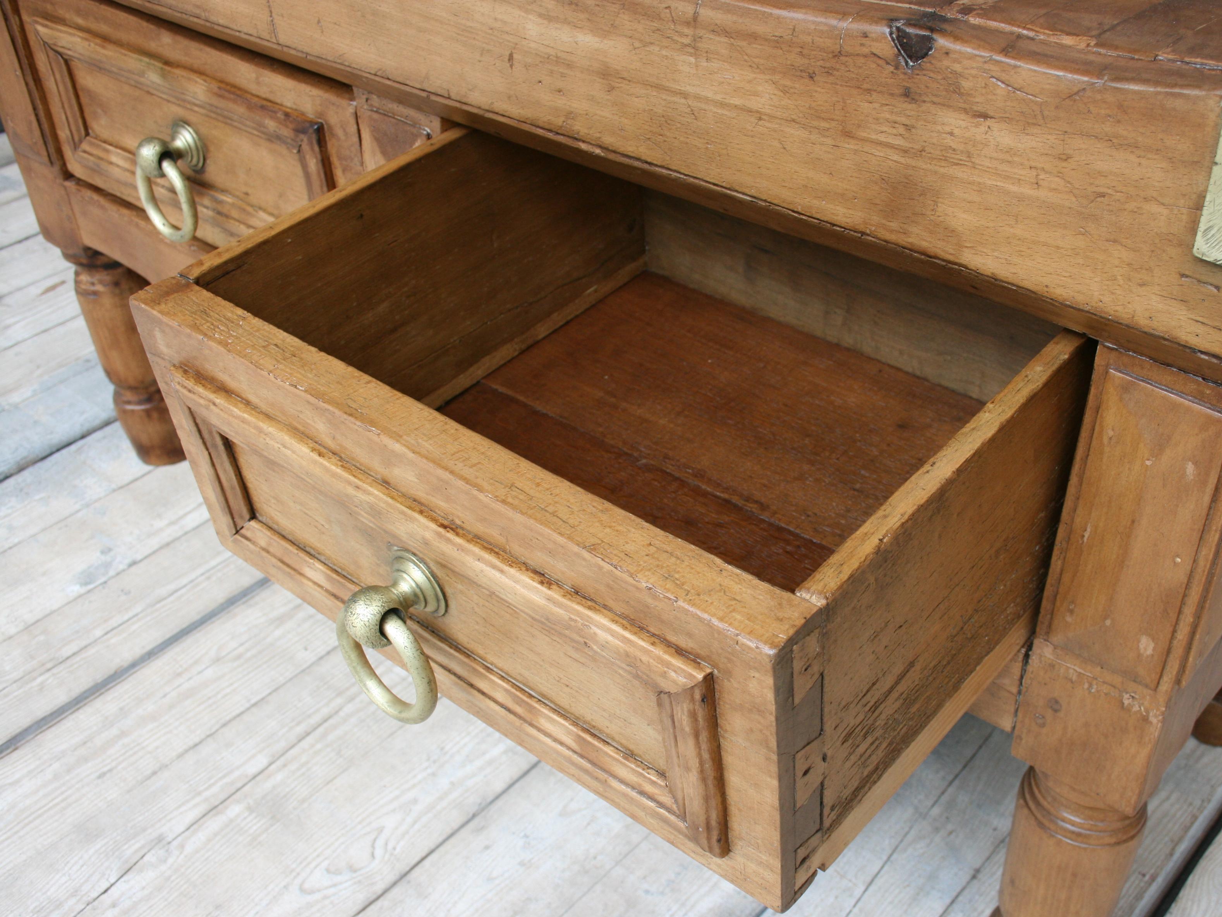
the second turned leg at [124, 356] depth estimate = 185.8 cm.
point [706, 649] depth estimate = 92.4 cm.
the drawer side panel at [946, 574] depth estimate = 102.7 cm.
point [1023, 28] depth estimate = 95.2 cm.
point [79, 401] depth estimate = 204.9 cm.
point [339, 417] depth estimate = 102.0 cm.
